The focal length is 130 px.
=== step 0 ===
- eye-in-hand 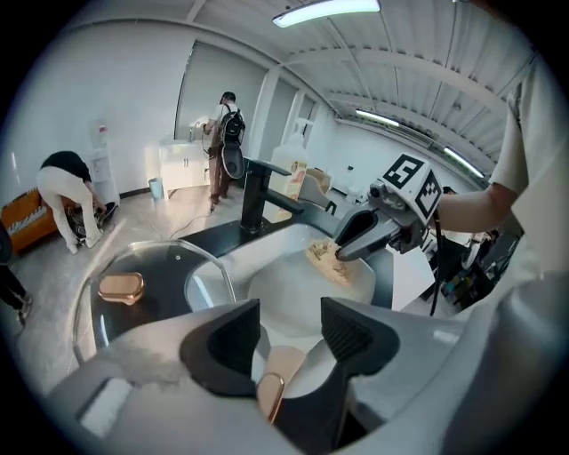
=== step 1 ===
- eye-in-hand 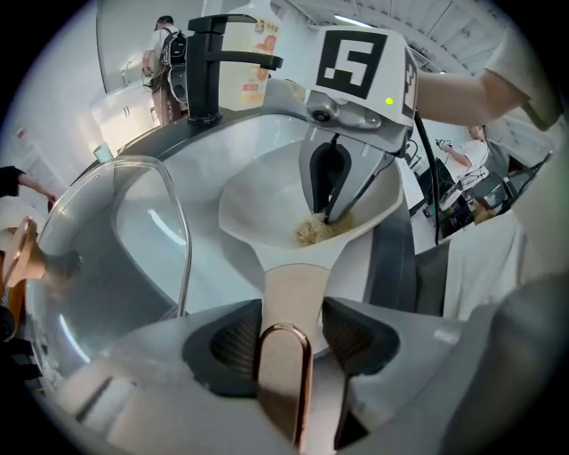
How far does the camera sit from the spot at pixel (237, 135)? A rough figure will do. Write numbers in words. Twenty-two centimetres.
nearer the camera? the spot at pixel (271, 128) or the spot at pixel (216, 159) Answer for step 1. The spot at pixel (216, 159).
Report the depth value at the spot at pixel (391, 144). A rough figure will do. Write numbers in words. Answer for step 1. Nine centimetres.
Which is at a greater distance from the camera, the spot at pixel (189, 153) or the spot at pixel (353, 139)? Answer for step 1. The spot at pixel (189, 153).
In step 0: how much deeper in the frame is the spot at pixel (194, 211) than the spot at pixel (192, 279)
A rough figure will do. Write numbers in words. One hundred thirty-two centimetres.
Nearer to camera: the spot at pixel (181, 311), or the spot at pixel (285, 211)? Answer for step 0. The spot at pixel (181, 311).
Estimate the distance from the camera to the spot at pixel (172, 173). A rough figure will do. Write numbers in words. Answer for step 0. One hundred forty-five centimetres.
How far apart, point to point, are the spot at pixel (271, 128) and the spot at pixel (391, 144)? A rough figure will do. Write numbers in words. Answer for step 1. Twenty-nine centimetres.
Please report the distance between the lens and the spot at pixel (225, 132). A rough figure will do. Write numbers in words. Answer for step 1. Twenty centimetres.
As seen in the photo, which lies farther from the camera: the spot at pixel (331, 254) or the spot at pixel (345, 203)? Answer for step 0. The spot at pixel (345, 203).
